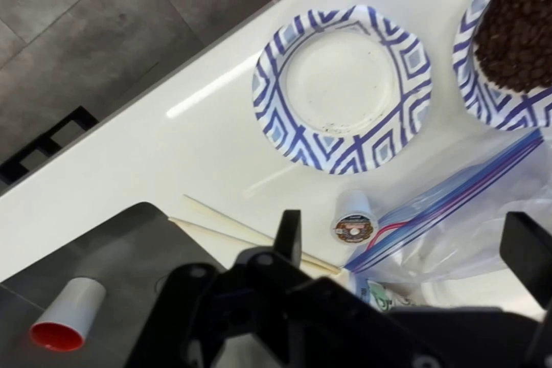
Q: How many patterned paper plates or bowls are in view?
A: There are two in view.
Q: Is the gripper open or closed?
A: It's open.
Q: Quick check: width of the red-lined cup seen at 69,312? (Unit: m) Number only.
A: 0.090
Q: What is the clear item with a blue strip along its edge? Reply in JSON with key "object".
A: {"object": "zip-top plastic bag"}
